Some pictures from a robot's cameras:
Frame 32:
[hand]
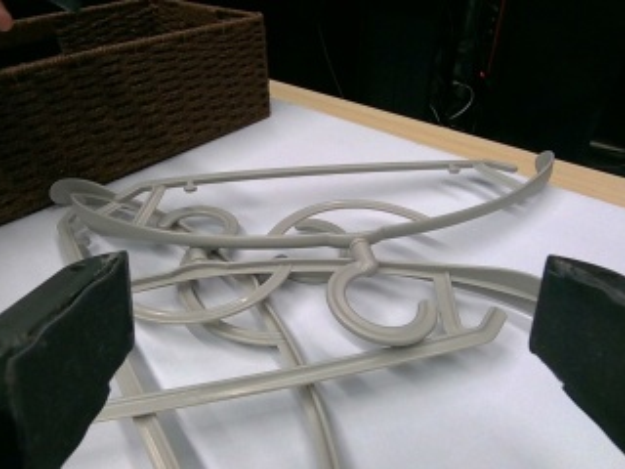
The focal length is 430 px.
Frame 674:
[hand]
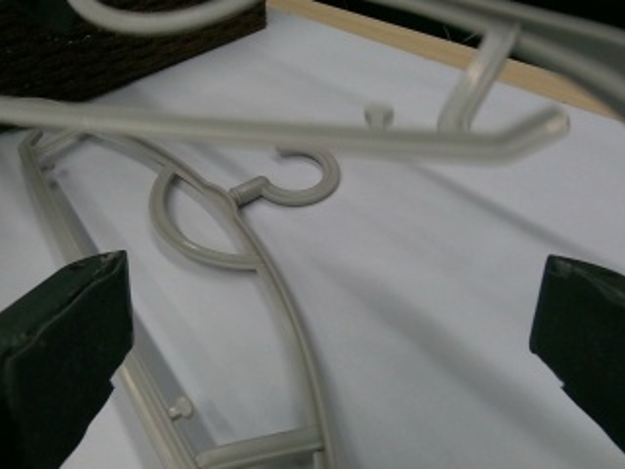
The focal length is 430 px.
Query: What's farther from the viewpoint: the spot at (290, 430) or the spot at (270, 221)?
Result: The spot at (270, 221)
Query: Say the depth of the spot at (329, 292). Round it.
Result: ~24 centimeters
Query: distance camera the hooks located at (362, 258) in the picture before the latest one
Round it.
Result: ~27 centimeters
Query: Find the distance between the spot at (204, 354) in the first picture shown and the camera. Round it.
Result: ~26 centimeters
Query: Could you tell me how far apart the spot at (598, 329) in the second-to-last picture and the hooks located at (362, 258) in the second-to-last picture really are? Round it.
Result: ~20 centimeters
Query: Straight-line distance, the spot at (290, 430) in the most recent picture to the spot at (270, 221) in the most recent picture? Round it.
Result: ~13 centimeters
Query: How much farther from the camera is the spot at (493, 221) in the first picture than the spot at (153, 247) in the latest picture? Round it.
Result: 9 centimeters
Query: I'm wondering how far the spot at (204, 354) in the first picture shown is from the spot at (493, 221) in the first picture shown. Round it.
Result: ~25 centimeters
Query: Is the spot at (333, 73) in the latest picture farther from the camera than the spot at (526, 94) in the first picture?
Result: No
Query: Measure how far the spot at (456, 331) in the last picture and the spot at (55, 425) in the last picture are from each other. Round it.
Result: ~20 centimeters
